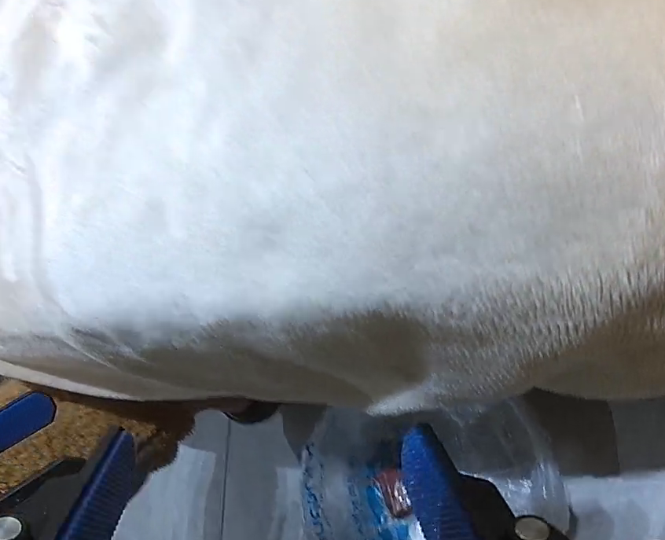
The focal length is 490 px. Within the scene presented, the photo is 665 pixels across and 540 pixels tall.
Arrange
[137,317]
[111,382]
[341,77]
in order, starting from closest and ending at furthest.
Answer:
[341,77]
[137,317]
[111,382]

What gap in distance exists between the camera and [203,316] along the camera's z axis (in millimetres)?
150

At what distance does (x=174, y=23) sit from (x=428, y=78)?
3.92 inches

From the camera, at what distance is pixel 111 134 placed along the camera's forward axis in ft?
0.540

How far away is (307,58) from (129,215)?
0.271 ft

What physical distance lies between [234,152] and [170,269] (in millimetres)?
44

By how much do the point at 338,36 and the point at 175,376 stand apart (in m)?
0.176

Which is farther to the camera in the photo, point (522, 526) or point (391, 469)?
point (391, 469)

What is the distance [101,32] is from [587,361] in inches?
8.70

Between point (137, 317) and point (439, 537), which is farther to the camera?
point (137, 317)

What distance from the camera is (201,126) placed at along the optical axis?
0.139 meters

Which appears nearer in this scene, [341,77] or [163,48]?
[341,77]

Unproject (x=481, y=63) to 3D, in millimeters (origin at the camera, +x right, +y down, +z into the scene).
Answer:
(34, -45, 96)

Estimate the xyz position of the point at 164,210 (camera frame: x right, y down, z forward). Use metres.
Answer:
(-0.053, -0.020, 0.147)

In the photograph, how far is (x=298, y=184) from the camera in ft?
0.400

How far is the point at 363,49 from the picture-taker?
0.364ft

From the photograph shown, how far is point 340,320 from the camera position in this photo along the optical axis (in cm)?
13.0

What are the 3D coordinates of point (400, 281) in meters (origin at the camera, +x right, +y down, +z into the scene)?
(0.016, 0.002, 0.116)

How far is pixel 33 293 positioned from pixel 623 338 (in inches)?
9.12

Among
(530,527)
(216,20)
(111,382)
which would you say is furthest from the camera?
(111,382)

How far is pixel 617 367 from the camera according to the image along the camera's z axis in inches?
5.11

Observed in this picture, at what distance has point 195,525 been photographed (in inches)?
26.82

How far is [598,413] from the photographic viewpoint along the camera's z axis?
448mm
